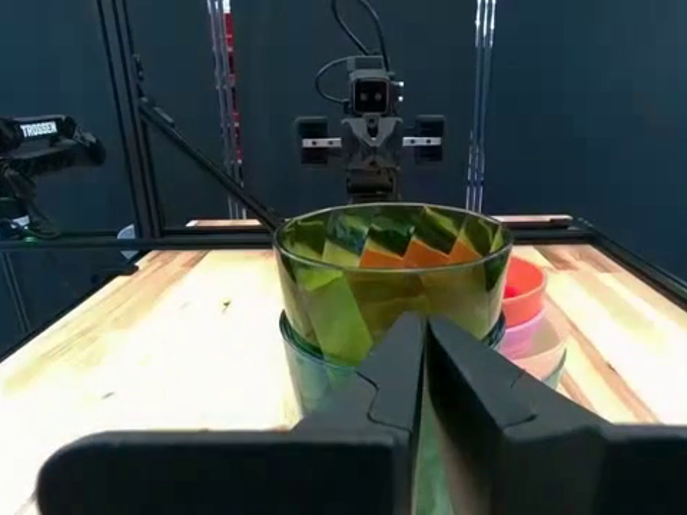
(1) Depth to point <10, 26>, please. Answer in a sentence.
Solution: It's roughly 1.428 meters from the lens.
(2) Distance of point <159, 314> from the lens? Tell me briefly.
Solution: Looks like 0.560 meters.
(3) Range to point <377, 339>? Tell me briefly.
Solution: 0.150 meters or so.
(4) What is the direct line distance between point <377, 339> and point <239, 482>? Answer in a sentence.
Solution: My estimate is 0.117 meters.
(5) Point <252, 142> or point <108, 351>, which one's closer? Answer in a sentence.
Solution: Point <108, 351> is closer.
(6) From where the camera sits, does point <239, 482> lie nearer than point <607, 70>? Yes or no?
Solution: yes
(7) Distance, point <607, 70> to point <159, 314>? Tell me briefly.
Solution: Around 1.533 meters.
